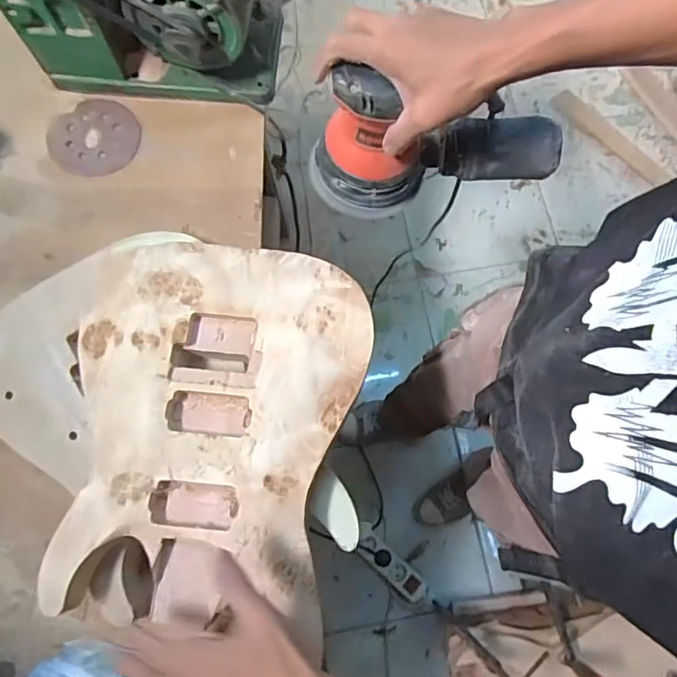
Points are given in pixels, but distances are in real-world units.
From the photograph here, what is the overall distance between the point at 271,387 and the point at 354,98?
0.276 metres

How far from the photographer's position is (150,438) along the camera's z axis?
1.743 feet

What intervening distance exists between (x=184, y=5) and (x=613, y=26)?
0.462 meters

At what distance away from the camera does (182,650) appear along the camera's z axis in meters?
0.430

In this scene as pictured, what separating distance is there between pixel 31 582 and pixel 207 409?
0.275 meters

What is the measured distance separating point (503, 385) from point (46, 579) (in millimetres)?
458

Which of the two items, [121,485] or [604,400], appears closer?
[604,400]

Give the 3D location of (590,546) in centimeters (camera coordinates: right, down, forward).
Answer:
(16.3, 13.4, 33.9)

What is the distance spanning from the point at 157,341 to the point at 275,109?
1188 millimetres

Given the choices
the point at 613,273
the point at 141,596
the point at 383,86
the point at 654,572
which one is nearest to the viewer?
the point at 654,572

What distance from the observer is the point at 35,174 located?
0.727 m

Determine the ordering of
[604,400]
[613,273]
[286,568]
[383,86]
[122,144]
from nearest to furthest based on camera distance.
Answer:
1. [604,400]
2. [613,273]
3. [383,86]
4. [286,568]
5. [122,144]

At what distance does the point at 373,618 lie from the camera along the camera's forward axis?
1.194 meters

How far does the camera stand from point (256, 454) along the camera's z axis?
52.8 centimetres

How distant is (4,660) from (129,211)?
51.9cm

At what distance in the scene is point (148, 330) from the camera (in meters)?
0.559

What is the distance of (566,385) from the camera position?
0.332 m

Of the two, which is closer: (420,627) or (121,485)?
(121,485)

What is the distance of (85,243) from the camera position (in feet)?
2.268

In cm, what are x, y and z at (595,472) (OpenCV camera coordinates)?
(16.2, 8.4, 33.1)

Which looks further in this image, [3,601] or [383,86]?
[3,601]

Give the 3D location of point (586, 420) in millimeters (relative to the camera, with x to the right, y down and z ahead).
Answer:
(155, 52, 329)

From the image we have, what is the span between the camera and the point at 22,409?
59.6 cm
